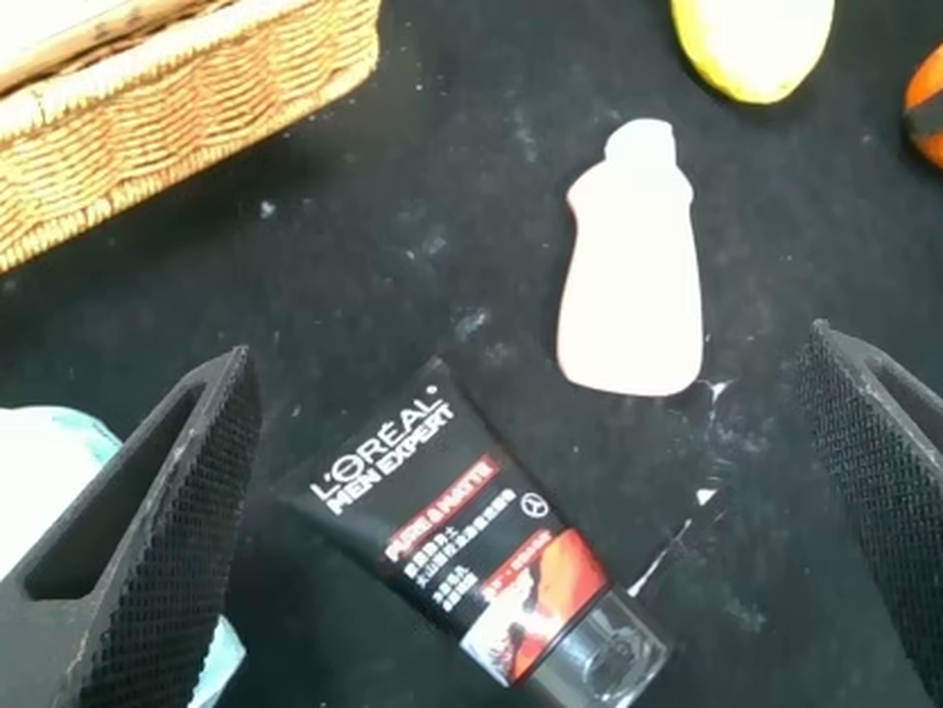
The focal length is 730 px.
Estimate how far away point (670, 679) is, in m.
0.258
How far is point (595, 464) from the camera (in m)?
0.277
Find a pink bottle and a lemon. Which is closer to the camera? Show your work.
Pink bottle: at (636, 299), depth: about 27.0 cm
Lemon: at (751, 28), depth: about 31.1 cm
Comparison: 27.0 < 31.1
Closer to the camera: pink bottle
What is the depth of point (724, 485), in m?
0.287
